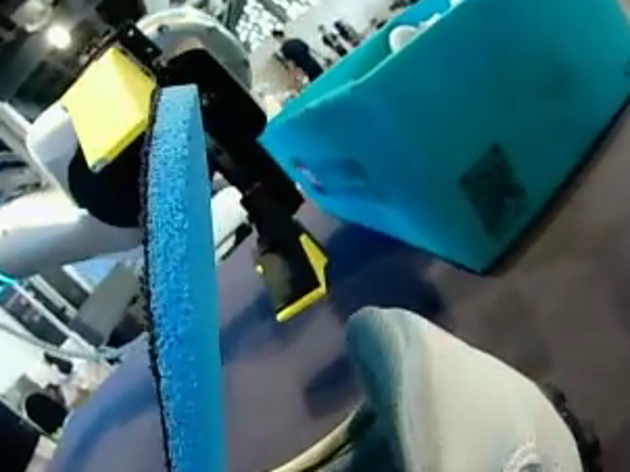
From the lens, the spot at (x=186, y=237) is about 6.9 cm away.
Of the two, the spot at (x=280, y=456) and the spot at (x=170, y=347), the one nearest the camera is the spot at (x=170, y=347).
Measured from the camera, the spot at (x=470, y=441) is 6.9 cm away.
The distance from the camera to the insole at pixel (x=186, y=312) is 6.6 cm.
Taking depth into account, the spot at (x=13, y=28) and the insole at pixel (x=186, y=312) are 689.1 cm apart.
